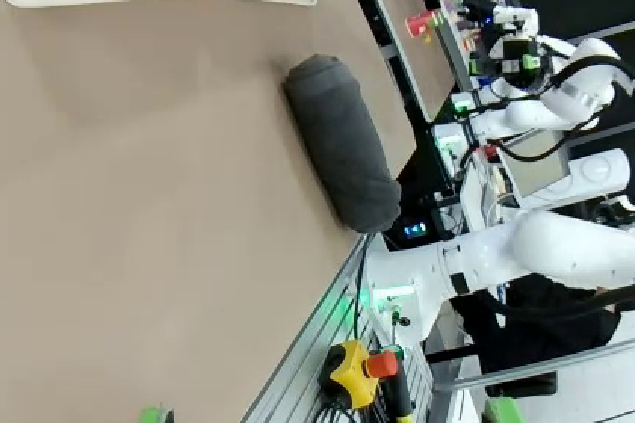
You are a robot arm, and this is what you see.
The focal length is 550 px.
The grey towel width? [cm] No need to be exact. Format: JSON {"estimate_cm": 8}
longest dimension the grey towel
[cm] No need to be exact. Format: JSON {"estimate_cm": 21}
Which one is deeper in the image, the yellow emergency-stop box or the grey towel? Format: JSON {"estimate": "yellow emergency-stop box"}
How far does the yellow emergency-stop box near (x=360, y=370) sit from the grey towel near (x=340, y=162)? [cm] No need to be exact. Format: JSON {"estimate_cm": 34}
